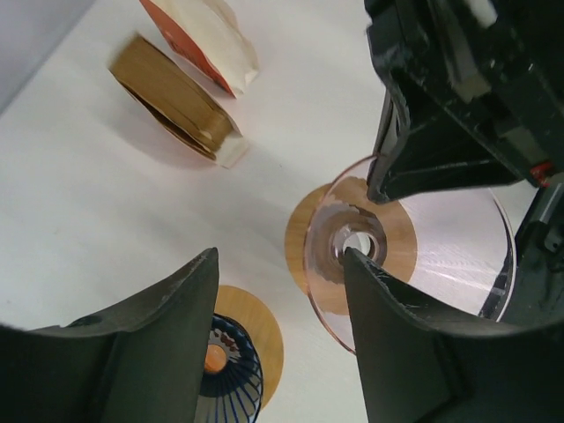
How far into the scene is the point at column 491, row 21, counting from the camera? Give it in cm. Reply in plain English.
The camera sees the point at column 491, row 21 at a depth of 8.7 cm.
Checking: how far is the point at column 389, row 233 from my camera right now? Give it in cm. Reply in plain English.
From where the picture was taken, the point at column 389, row 233 is about 30.8 cm away.
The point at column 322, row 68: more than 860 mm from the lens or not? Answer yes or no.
No
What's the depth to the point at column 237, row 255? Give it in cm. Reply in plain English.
The point at column 237, row 255 appears at a camera distance of 45.2 cm.
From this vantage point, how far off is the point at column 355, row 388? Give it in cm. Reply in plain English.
The point at column 355, row 388 lies at roughly 42.0 cm from the camera.
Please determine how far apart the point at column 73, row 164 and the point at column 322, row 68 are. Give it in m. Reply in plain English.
A string stretched from the point at column 73, row 164 to the point at column 322, row 68 would measure 0.380 m.
